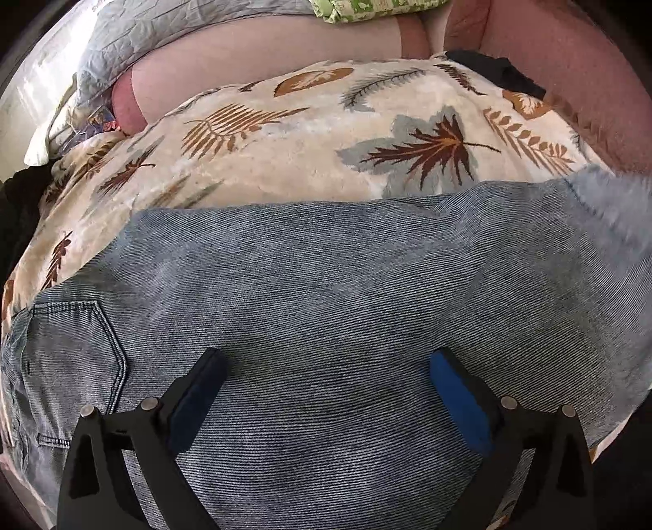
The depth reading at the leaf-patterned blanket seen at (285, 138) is 21 centimeters.
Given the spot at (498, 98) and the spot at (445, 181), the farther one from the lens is the spot at (498, 98).
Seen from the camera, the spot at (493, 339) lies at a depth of 10 centimeters.
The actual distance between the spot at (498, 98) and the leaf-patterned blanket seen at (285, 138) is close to 36 centimeters.
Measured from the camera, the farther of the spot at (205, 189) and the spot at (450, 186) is the spot at (205, 189).
